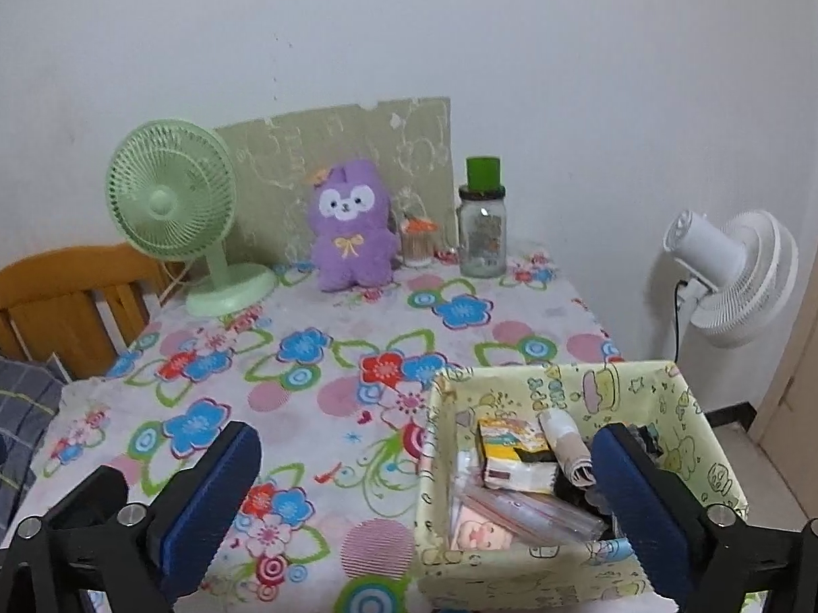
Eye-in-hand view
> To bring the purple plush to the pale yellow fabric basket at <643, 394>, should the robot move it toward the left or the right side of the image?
right
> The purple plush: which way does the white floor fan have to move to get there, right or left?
left
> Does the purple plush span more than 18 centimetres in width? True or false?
false
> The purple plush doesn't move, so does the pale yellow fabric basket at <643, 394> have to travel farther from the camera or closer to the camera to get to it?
farther
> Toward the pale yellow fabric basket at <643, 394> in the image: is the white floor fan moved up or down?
down
